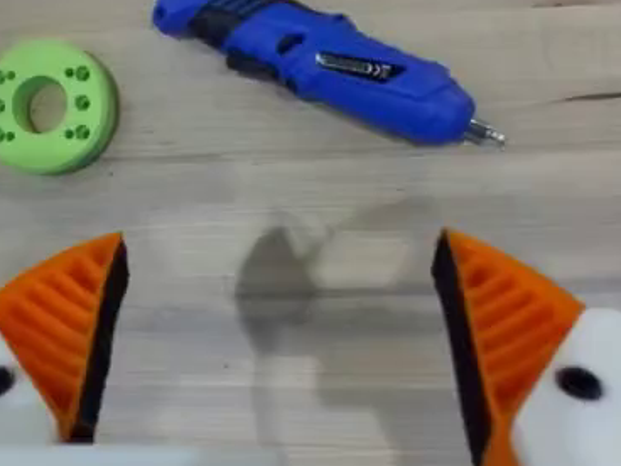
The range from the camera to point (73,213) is 40.6 centimetres.
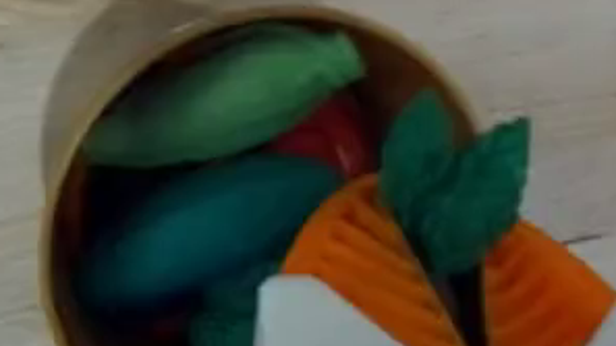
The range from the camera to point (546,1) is 35.1 centimetres.
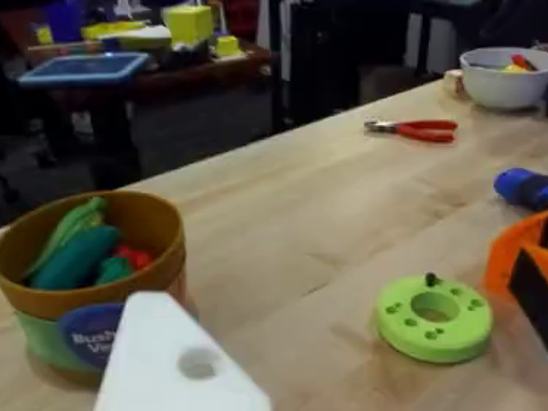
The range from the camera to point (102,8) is 232.4 centimetres.
